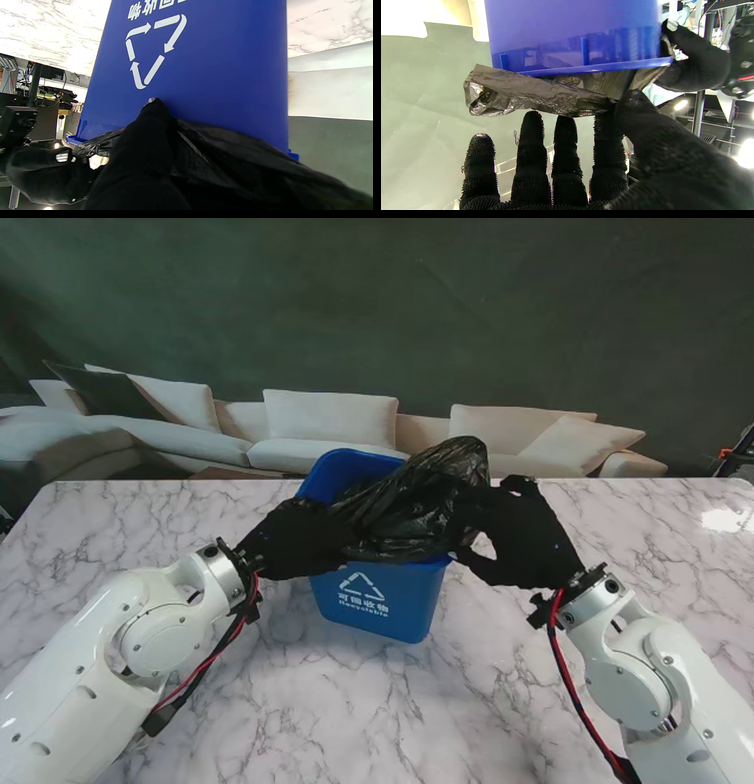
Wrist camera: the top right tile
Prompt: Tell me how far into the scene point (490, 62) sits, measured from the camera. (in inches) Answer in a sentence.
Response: I'd say 21.6 inches.

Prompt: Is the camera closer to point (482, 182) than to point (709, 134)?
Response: yep

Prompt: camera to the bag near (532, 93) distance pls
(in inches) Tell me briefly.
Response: Roughly 3.7 inches.

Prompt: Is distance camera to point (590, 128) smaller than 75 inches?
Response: yep

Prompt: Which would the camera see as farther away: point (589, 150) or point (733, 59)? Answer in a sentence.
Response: Point (589, 150) is further away.

